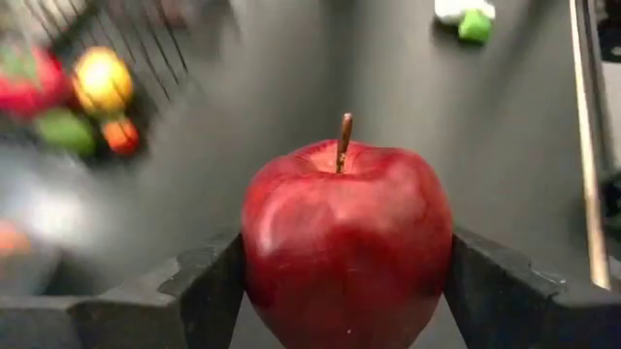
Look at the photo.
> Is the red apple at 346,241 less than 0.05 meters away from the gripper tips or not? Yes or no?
Yes.
